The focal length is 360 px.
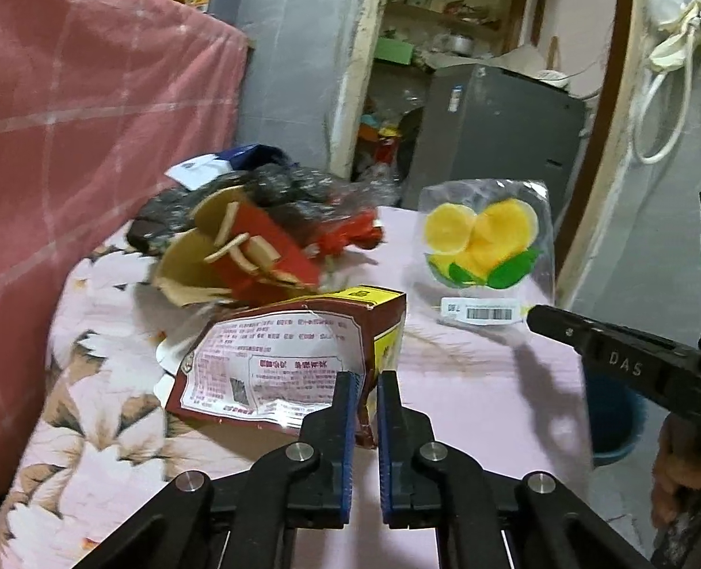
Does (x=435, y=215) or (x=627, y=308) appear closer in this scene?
(x=435, y=215)

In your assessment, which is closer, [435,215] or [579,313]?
[435,215]

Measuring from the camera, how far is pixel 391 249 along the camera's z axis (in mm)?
372

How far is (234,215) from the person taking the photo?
0.169 metres

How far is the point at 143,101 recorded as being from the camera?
0.971 ft

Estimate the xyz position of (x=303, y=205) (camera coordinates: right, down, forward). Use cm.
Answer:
(-2.9, -4.9, 21.5)

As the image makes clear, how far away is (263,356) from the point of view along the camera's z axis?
0.447 ft

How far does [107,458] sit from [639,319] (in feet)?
3.463

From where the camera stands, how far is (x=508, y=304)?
253mm

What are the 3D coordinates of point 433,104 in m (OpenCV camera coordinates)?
(0.335, -0.737, 1.286)

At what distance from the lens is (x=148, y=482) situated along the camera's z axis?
0.390 ft

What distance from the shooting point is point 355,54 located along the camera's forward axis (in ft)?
2.079

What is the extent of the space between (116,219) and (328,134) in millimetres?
523

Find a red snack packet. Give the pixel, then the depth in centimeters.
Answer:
(279, 359), 13.4 centimeters

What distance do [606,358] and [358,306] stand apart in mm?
118

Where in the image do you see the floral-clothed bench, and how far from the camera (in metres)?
(475,394), 0.207 metres

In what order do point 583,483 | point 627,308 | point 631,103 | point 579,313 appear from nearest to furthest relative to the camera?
1. point 583,483
2. point 631,103
3. point 627,308
4. point 579,313

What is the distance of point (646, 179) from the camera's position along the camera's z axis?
69.5 centimetres

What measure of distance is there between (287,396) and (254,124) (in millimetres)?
715
